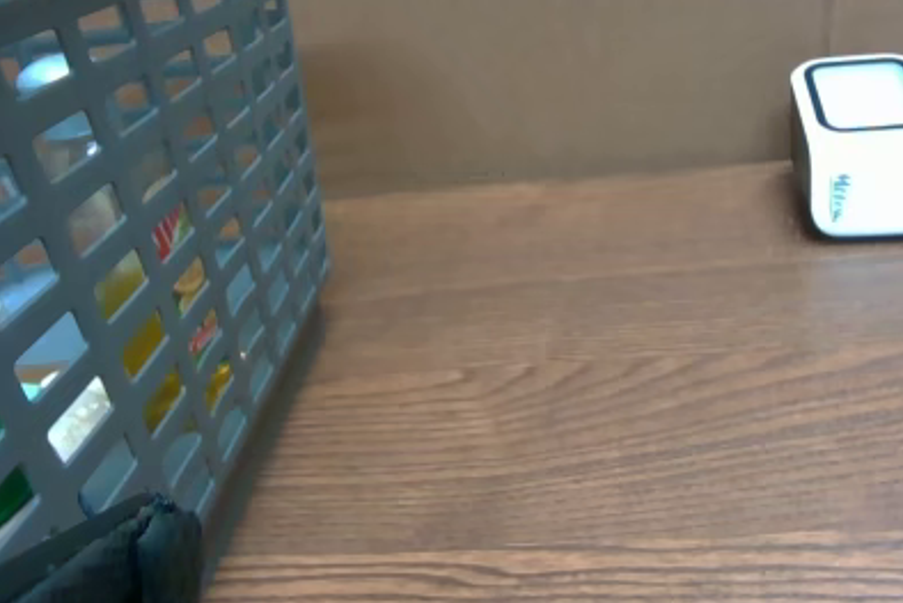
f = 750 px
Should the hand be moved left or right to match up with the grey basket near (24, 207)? left
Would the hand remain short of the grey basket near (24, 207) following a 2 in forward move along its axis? yes
